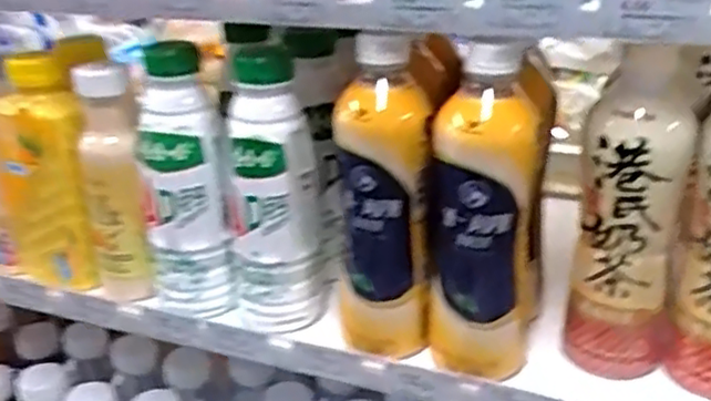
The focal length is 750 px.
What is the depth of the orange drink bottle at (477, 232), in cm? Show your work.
Edges: (488, 42), (484, 378)
Physical span ≈ 20.5 cm
Span in the image = √((488 - 484)² + (378 - 42)²) = 336 px
Distance from the camera = focal length · physical span / span in the image = 750 · 20.5 / 336 = 45.8 cm
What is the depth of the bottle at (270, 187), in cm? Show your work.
Edges: (262, 44), (285, 331)
Physical span ≈ 20.3 cm
Span in the image = √((285 - 262)² + (331 - 44)²) = 288 px
Distance from the camera = focal length · physical span / span in the image = 750 · 20.3 / 288 = 52.9 cm
